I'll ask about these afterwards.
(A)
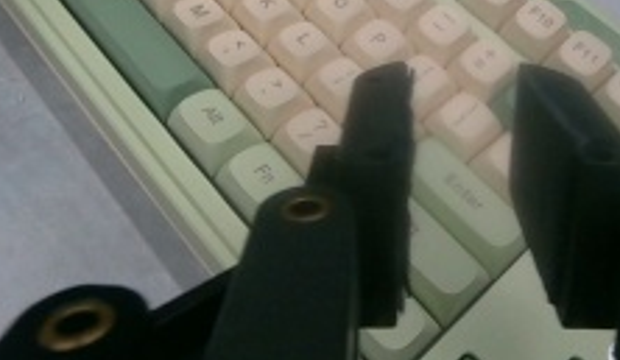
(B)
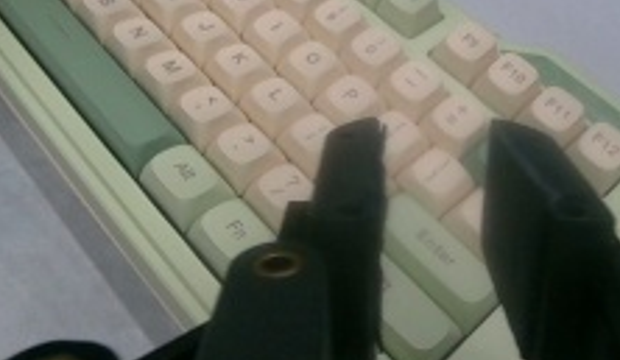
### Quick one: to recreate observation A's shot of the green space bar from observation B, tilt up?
no

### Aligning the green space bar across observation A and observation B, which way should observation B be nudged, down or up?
up

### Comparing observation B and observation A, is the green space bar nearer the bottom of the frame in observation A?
no

